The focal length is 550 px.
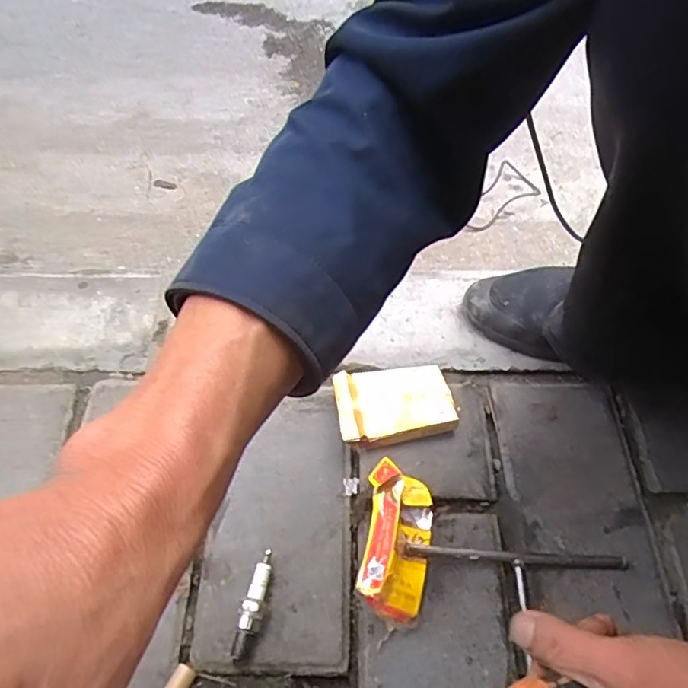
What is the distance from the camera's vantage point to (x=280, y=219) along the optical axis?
22.0cm

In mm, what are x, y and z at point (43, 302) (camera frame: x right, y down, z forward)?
(-317, -44, 583)

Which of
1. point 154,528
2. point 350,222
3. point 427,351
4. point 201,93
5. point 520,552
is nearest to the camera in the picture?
point 154,528

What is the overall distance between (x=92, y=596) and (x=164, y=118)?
1.049 metres

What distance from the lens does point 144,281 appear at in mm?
590

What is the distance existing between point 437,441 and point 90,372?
1.109 feet

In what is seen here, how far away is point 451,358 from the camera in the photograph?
548mm

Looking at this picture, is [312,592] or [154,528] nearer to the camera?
[154,528]

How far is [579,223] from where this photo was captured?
2.972 ft

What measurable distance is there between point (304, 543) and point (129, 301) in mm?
309

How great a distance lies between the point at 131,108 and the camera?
1054 mm

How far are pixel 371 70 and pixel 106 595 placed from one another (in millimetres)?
219

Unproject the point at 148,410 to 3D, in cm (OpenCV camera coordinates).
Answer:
(-6.7, 2.3, 18.9)

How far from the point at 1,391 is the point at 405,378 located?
38.3 cm

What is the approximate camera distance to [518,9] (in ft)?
0.685

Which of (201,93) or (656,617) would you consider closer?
(656,617)

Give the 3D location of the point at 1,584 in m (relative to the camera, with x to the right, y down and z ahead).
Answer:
(-0.082, 0.058, 0.132)

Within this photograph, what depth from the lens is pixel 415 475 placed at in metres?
0.484

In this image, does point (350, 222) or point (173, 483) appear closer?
point (173, 483)

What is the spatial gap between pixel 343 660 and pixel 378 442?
0.558 ft

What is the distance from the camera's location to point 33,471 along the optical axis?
1.584ft

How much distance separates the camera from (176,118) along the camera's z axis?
40.65 inches

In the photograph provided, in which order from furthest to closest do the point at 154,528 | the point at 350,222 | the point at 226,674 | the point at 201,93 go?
the point at 201,93 > the point at 226,674 > the point at 350,222 > the point at 154,528
